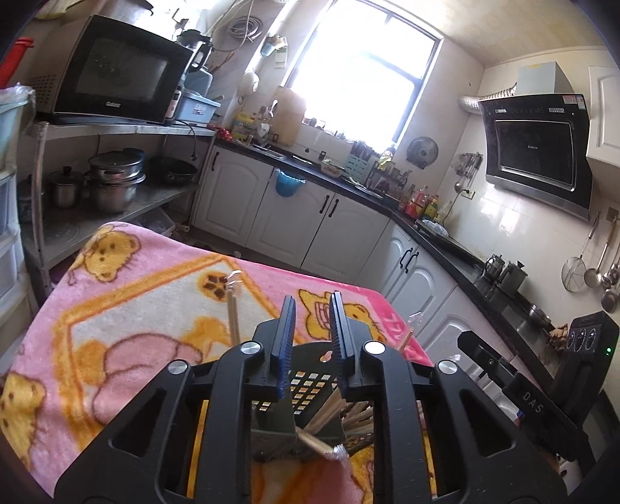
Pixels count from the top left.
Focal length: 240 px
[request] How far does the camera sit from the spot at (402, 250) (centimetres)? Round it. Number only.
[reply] 128
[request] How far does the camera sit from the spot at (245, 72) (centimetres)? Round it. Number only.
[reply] 135
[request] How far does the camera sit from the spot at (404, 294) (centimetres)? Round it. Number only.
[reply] 110
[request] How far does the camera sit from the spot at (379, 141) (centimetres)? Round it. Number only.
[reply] 192
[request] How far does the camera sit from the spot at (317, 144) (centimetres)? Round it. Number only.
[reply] 186
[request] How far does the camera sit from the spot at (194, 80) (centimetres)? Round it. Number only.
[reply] 102
